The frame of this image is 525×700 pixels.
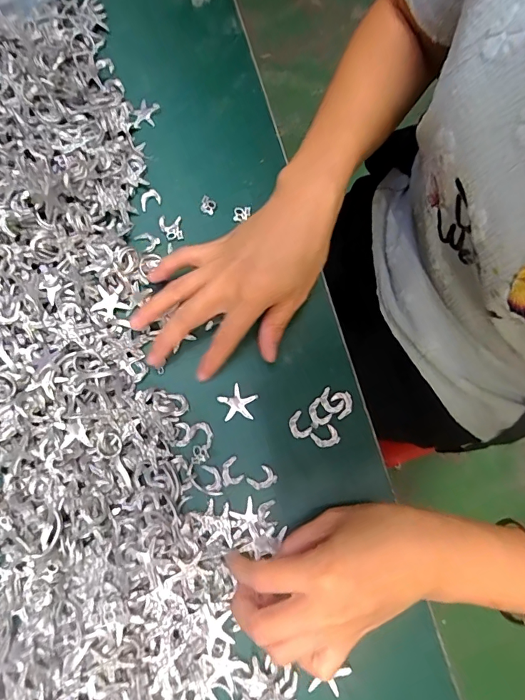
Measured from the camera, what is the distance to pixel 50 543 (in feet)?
0.91

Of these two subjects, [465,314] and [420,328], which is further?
[420,328]

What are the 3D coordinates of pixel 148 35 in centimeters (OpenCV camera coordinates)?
(-10.9, -30.2, 41.4)

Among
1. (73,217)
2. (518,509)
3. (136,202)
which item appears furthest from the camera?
(518,509)

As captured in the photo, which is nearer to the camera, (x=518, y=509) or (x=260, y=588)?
(x=260, y=588)

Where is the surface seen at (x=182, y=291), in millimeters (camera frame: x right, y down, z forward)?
(-56, -42, 306)

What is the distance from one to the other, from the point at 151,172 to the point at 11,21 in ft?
0.65

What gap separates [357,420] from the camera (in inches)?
12.68

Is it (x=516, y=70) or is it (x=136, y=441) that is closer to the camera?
(x=516, y=70)

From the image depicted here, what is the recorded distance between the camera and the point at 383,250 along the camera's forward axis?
0.45m

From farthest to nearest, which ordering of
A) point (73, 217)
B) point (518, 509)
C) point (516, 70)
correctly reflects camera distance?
point (518, 509) → point (73, 217) → point (516, 70)

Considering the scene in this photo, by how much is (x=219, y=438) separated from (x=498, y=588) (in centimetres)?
19.9

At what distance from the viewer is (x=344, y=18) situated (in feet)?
4.32

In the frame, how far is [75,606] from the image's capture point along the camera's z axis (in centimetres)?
27.4

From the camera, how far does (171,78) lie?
40.3cm

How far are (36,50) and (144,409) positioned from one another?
0.33m

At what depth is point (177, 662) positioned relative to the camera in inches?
10.61

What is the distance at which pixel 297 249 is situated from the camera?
28.9 centimetres

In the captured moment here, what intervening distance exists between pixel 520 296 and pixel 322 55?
1.33 m

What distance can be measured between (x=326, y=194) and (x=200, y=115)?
0.567 ft

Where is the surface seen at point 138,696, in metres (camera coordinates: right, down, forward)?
(-0.075, 0.211, 0.263)

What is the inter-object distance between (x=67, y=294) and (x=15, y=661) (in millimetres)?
242

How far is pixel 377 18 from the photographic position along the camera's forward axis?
339mm
